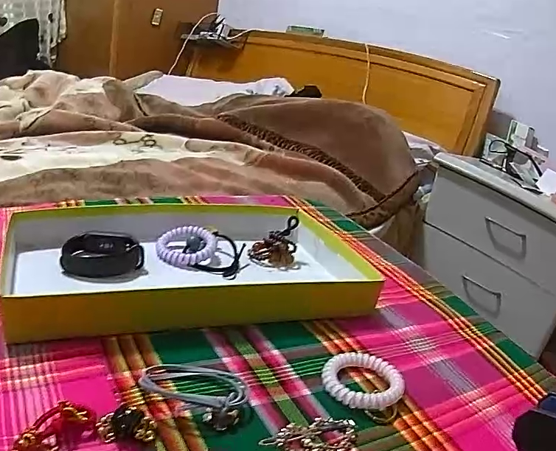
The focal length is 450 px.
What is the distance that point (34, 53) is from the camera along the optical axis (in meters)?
2.23

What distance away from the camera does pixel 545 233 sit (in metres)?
0.84

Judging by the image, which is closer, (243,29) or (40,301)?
(40,301)

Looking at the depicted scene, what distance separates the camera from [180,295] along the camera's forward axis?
0.27 meters

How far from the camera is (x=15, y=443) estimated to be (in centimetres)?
15.3

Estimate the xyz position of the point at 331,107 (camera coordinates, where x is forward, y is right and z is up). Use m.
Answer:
(1.091, 0.137, 0.292)

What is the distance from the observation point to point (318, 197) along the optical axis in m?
0.88

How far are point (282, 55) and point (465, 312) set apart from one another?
5.258 ft

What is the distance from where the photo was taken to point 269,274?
38.3 cm

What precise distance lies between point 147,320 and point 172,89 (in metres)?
1.63

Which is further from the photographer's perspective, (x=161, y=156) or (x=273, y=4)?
(x=273, y=4)

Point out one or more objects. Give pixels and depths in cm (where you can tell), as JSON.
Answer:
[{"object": "brown blanket", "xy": [82, 139], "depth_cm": 99.8}, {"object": "black band", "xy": [102, 255]}, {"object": "grey hair tie", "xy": [193, 386]}, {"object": "gold hair clip", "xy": [309, 439], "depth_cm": 21.6}, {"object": "lilac coil tie", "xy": [187, 247]}, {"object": "dark gold chain", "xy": [124, 424]}]

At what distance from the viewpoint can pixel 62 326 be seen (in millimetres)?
243

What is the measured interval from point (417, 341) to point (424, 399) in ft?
0.23

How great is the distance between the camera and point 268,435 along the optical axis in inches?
8.43

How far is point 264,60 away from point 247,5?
0.40 metres

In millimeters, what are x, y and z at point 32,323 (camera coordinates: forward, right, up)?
(233, -143, -53)

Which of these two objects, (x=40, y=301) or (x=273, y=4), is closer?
(x=40, y=301)
